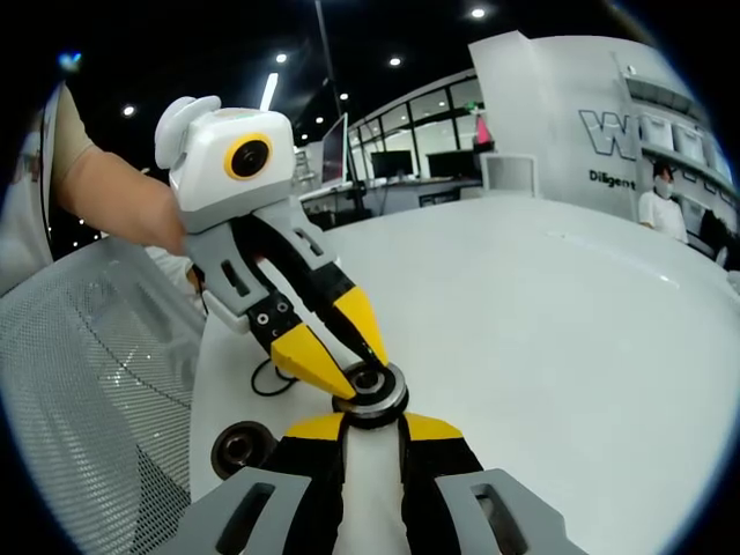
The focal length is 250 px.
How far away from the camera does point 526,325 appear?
6.88 inches

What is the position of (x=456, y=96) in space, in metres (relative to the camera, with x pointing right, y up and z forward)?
(1.146, 2.714, 2.408)

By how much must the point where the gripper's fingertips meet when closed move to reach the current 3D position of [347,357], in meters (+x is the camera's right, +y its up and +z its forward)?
(-0.023, 0.013, 0.054)

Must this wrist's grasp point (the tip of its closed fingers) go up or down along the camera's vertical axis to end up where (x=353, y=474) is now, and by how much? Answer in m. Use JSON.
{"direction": "down", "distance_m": 0.028}

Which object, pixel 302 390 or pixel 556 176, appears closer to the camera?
pixel 302 390

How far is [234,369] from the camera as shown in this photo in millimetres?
180

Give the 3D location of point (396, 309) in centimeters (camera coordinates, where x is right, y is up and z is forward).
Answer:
(2.2, -1.5, 23.1)

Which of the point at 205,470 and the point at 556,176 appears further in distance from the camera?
the point at 556,176

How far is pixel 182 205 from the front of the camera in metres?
0.086

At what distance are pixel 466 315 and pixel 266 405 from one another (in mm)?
176

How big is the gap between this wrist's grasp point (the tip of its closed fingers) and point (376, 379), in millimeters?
15

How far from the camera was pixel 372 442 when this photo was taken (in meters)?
0.113

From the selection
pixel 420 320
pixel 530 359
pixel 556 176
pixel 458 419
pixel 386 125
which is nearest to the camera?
pixel 458 419

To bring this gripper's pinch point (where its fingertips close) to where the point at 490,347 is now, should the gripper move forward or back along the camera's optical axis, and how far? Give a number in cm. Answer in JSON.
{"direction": "forward", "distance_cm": 3.8}

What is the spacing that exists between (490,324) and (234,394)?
213 mm

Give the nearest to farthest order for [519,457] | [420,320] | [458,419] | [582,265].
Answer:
[519,457] → [458,419] → [420,320] → [582,265]

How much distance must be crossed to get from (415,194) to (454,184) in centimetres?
37.6

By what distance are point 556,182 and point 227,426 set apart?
2.573m

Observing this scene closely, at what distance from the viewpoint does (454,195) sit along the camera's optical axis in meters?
1.968

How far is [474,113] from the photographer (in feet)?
7.822

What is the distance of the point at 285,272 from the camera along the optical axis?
0.149 meters

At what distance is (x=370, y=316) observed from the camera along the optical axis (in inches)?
5.37

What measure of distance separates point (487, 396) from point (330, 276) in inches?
4.64

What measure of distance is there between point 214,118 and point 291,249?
0.300 ft

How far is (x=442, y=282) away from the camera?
0.267 m

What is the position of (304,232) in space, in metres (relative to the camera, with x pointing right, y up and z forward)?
(-0.043, 0.038, 0.146)

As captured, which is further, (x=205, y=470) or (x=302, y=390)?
(x=302, y=390)
